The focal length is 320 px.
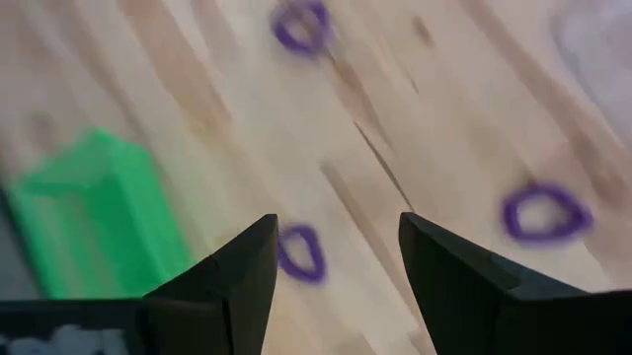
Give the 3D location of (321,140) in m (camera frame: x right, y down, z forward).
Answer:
(0.006, -0.029, 0.274)

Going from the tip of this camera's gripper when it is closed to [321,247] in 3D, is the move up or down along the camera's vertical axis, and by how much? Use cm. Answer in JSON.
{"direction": "down", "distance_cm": 4.3}

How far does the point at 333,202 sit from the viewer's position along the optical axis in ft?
0.890

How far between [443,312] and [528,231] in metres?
0.199

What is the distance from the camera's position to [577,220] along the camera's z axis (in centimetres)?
22.5

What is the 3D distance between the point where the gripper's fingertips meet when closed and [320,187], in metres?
0.165

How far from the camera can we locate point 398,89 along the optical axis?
25.8cm

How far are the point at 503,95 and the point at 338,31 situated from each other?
14.0cm

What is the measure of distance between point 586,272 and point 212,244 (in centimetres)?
29.6

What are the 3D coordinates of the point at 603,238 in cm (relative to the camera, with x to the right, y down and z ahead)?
(20.0, 4.4, 22.0)

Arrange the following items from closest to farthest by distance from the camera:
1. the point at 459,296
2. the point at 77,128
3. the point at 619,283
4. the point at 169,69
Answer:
the point at 459,296
the point at 619,283
the point at 169,69
the point at 77,128

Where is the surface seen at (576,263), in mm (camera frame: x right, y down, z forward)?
(186, 63, 225)

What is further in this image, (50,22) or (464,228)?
(50,22)

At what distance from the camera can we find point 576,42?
22.8 centimetres

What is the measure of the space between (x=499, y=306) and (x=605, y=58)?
10.23 inches

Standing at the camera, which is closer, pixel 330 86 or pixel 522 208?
pixel 522 208

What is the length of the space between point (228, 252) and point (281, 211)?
207mm

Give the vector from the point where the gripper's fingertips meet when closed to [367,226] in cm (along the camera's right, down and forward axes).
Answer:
(3.3, 2.3, 15.4)

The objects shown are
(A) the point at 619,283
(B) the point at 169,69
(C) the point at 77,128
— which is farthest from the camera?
(C) the point at 77,128

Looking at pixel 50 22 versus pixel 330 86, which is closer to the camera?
pixel 330 86

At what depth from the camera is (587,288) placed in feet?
0.732

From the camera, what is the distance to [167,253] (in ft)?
0.877

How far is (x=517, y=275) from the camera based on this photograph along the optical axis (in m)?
0.064

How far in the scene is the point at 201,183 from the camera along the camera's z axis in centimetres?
30.3

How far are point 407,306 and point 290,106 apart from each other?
19.1 centimetres

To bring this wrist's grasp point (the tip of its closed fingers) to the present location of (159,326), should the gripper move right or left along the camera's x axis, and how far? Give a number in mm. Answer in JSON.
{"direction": "left", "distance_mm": 29}

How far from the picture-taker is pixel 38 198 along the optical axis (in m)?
0.292
